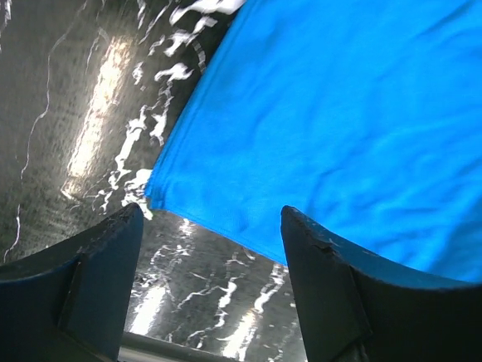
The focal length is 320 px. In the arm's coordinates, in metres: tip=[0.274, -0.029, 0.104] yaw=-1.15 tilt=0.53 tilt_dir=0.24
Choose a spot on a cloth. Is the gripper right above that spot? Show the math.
Cloth: pixel (333, 107)
Going straight down, the gripper lands at: (201, 153)
Error right in the picture ≈ 0.096 m
Error up in the picture ≈ 0.034 m
Picture right, in the arm's axes = (cos(yaw), sin(yaw)) = (cos(-1.15), sin(-1.15)) = (0.408, -0.913)
Picture up, in the arm's axes = (-sin(yaw), cos(yaw)) = (0.913, 0.408)
Move = error right × picture right + error up × picture up = 0.096 × (0.408, -0.913) + 0.034 × (0.913, 0.408) = (0.070, -0.074) m
New position = tip + move = (0.274, -0.029) + (0.070, -0.074) = (0.344, -0.103) m
Distance to move = √(0.070² + (-0.074)²) = 0.102 m
Lined up (within 0.02 m)? 0.102 ≥ 0.02, so no
